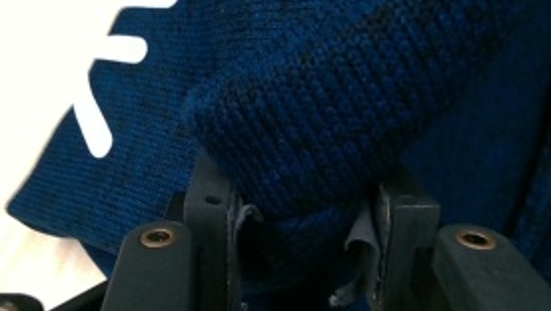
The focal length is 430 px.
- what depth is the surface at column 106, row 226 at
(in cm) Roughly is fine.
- 15 centimetres
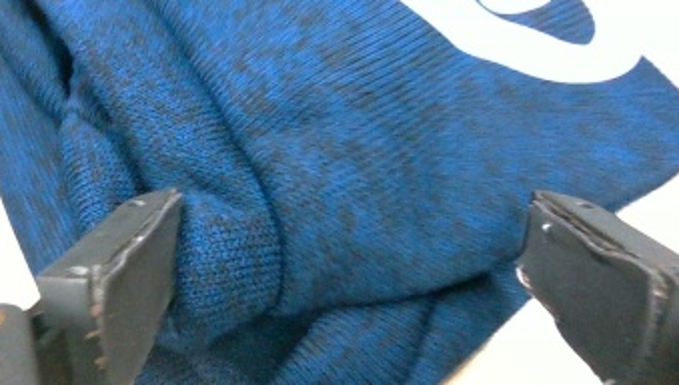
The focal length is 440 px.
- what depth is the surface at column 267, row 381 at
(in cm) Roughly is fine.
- 10 centimetres
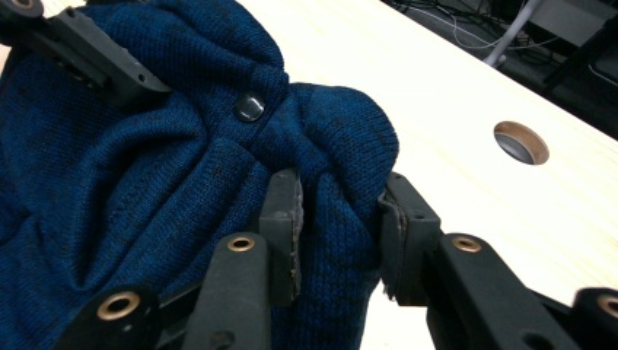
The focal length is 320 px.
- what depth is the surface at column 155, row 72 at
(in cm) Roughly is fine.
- 10 centimetres
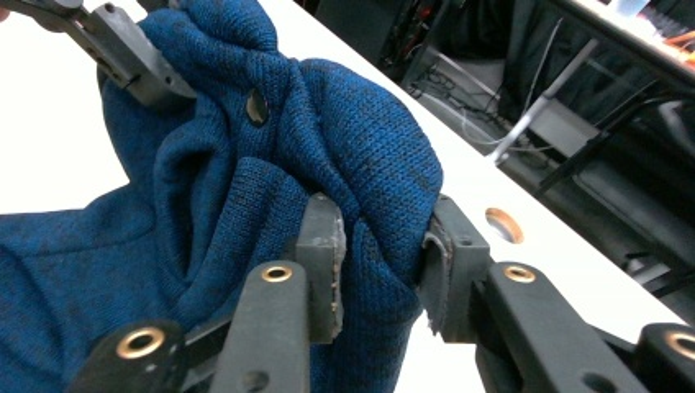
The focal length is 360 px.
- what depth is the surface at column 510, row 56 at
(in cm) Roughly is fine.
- 191 centimetres
